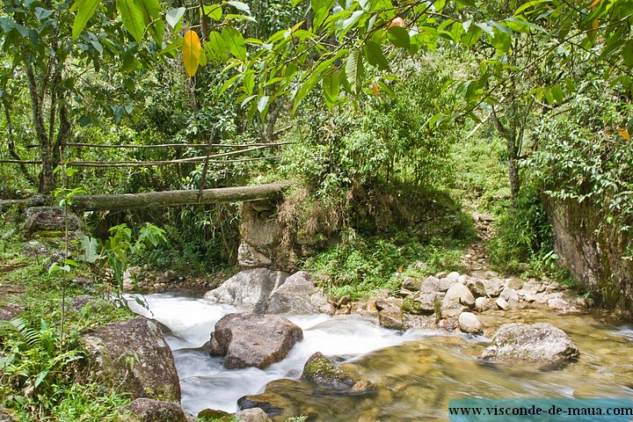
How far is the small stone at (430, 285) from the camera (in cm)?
618.4
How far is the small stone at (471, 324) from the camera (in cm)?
514.1
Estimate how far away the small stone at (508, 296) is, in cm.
605.5
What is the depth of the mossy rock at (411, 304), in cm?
577.3
